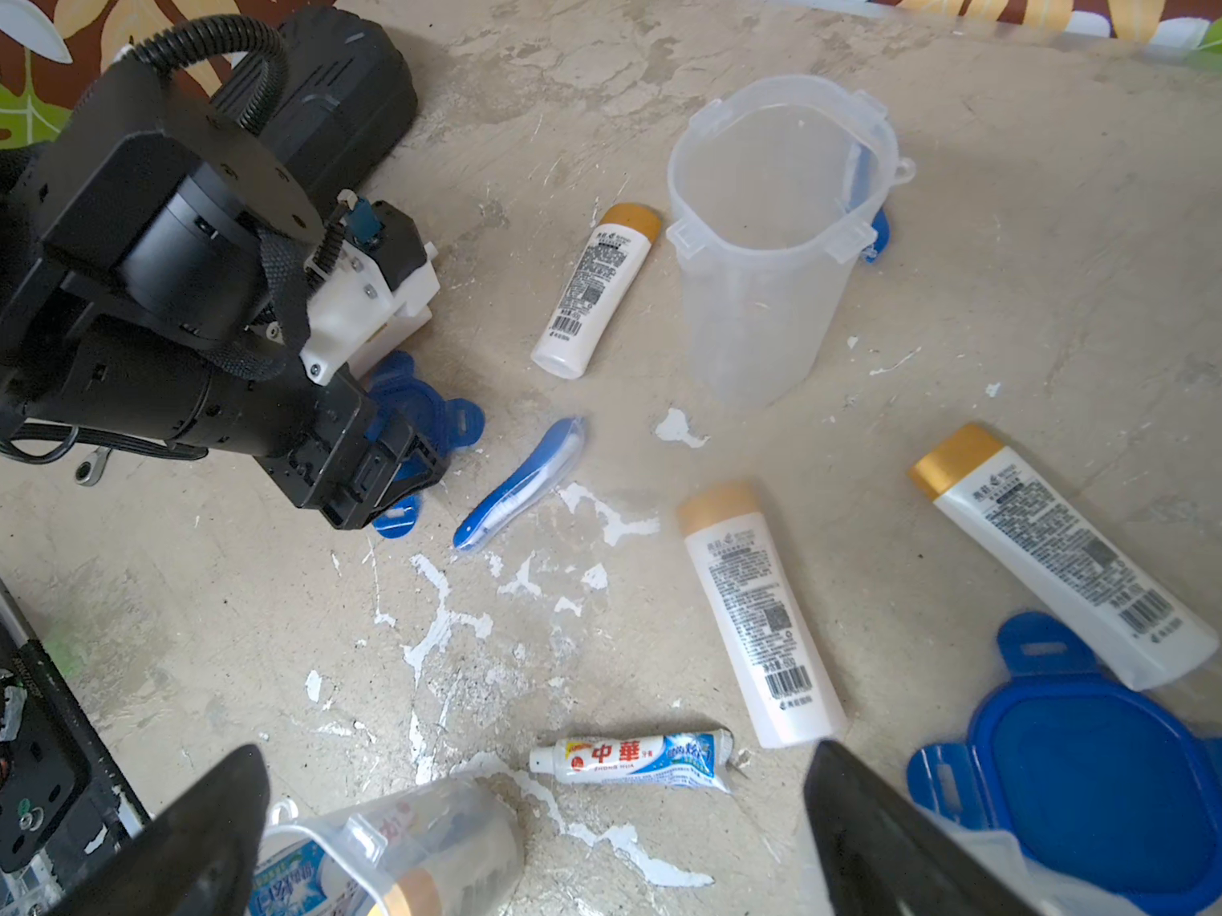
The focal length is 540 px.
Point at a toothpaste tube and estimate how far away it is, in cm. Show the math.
Position in the image: (667, 760)
Endpoints: (532, 750), (727, 761)
Apparent size = sqrt((727 - 532)^2 + (761 - 750)^2) = 195 px
Physical size: about 9.6 cm
Depth = focal length * physical size / apparent size = 540 * 9.6 / 195 = 26.6 cm
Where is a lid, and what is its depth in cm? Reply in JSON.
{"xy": [1132, 804], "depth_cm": 22.1}
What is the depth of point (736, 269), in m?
0.21
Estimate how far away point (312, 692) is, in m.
0.34
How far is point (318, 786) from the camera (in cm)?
32.4
